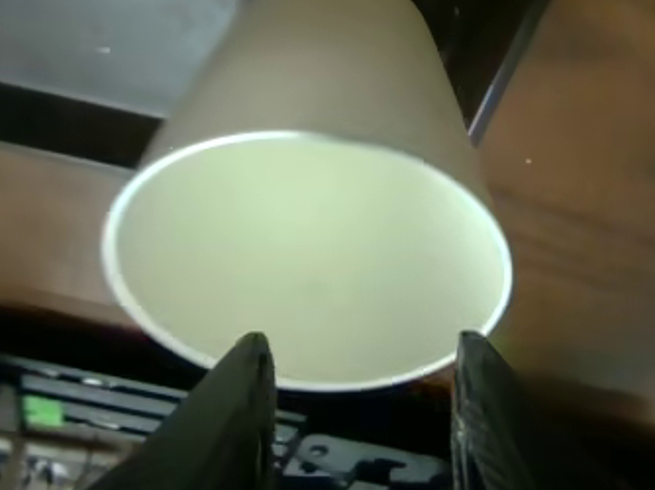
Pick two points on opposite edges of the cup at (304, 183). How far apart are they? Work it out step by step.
Actual size: about 7.7 cm
Endpoints: (183, 101), (501, 317)
Apparent size = sqrt((501 - 183)^2 + (317 - 101)^2) = 384 px
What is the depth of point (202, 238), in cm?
15.0
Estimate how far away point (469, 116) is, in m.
0.18
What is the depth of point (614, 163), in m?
0.21
